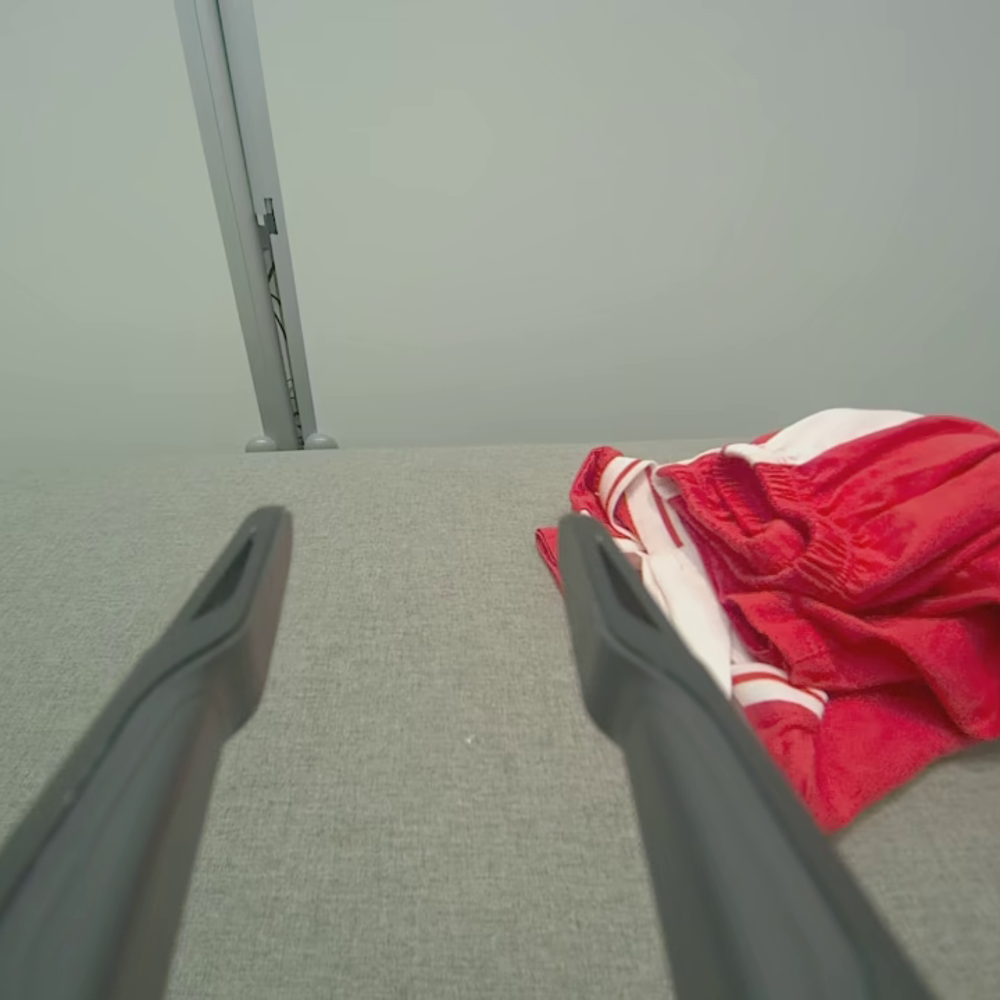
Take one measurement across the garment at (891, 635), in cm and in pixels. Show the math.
Real span ≈ 15.1 cm
Endpoints: (807, 419), (938, 755)
Apparent span = √((938 - 807)² + (755 - 419)²) = 361 px
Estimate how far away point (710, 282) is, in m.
0.665
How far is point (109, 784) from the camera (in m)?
0.063
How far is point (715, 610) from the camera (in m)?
0.274
